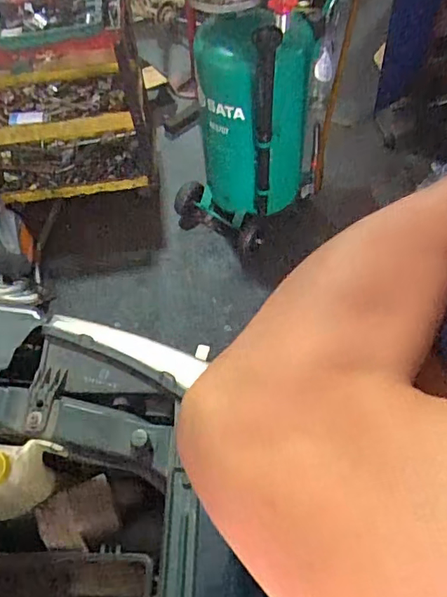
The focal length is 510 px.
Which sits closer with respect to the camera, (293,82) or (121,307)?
(293,82)

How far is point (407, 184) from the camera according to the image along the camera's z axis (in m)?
1.984

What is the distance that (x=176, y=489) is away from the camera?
53.8 cm

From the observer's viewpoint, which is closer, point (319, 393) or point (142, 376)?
point (319, 393)

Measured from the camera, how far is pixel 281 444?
0.195m

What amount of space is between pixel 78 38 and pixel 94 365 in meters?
1.364

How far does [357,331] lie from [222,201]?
187.6 centimetres

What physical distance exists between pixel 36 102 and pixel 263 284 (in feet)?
4.003

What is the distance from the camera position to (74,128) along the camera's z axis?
1870 mm

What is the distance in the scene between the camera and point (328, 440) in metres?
0.188

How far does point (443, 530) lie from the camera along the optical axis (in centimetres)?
14.7

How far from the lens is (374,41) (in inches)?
92.99

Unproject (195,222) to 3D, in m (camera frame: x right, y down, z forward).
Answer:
(-0.117, -0.314, 2.109)

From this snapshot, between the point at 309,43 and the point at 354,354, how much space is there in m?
1.573

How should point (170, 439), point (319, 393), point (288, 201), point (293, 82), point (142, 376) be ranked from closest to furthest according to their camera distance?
1. point (319, 393)
2. point (170, 439)
3. point (142, 376)
4. point (293, 82)
5. point (288, 201)

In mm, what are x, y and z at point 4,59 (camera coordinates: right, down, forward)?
(-737, -805, 1663)

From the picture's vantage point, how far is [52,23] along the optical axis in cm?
155.9

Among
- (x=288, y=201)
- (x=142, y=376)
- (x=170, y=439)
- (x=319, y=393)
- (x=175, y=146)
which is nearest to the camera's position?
(x=319, y=393)

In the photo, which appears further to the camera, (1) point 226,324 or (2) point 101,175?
(2) point 101,175

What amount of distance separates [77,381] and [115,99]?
167.2 cm

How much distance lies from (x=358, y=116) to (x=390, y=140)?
0.271m

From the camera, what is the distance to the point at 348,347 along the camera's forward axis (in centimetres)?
21.6

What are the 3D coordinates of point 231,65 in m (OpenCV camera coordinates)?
(0.025, -0.696, 1.507)
